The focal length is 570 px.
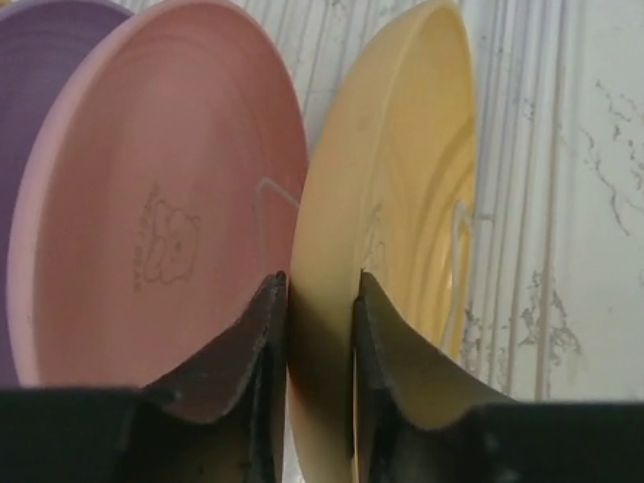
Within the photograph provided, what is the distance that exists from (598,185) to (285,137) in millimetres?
181

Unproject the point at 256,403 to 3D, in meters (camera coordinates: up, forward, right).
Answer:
(-0.020, 0.071, -0.008)

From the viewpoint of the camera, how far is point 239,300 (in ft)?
0.85

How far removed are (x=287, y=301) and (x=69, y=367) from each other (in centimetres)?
7.7

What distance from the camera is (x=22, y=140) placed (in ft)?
0.71

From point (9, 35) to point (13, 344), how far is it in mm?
110

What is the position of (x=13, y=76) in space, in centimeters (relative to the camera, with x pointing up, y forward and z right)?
(6.0, 20.3, -11.2)

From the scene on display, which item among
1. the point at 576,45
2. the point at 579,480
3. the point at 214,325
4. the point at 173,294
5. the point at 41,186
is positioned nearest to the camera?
the point at 579,480

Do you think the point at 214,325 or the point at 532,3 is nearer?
the point at 214,325

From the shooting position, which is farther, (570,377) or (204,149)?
(570,377)

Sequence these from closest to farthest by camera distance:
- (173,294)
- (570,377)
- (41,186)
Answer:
(41,186), (173,294), (570,377)

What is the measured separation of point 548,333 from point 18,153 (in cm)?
26.7

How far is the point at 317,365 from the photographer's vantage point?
4.90 inches

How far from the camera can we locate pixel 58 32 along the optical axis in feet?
0.71

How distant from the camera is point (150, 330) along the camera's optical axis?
8.03 inches

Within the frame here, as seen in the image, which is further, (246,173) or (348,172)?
(246,173)

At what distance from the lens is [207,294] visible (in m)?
0.24

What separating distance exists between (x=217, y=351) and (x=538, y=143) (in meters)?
0.29

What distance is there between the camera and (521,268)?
0.32m

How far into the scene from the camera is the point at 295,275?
128 millimetres

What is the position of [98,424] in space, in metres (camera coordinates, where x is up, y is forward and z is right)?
(-0.011, 0.034, -0.013)

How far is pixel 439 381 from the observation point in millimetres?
80

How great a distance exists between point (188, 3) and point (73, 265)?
9.6 centimetres
